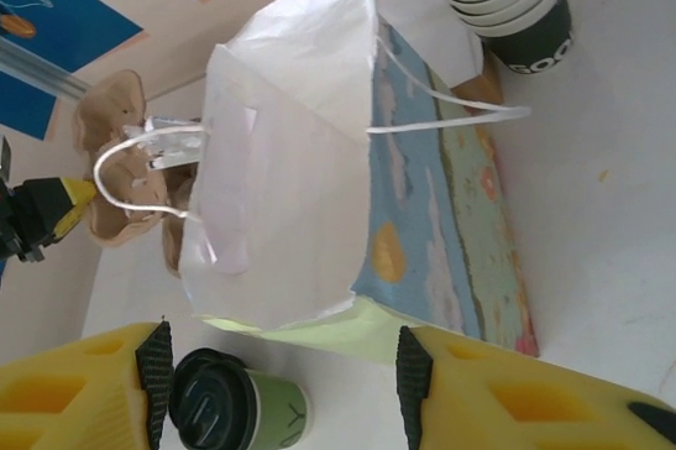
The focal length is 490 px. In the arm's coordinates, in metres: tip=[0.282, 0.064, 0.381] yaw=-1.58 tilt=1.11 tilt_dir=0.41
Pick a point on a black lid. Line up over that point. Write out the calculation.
Black lid: at (215, 413)
Where the gripper would land: (611, 407)
Gap right in the picture ≈ -0.282 m
Gap up in the picture ≈ -0.004 m
Picture right, in the arm's axes = (cos(yaw), sin(yaw)) = (cos(-1.58), sin(-1.58)) = (-0.009, -1.000)
Picture up, in the arm's axes = (-sin(yaw), cos(yaw)) = (1.000, -0.009)
Move = gap right × picture right + gap up × picture up = -0.282 × (-0.009, -1.000) + (-0.004) × (1.000, -0.009) = (-0.001, 0.282) m
New position = tip + move = (0.282, 0.064) + (-0.001, 0.282) = (0.281, 0.346) m
Length of the move = √((-0.001)² + 0.282²) = 0.282 m
Lined up to begin with (within 0.02 m)? 0.282 ≥ 0.02, so no
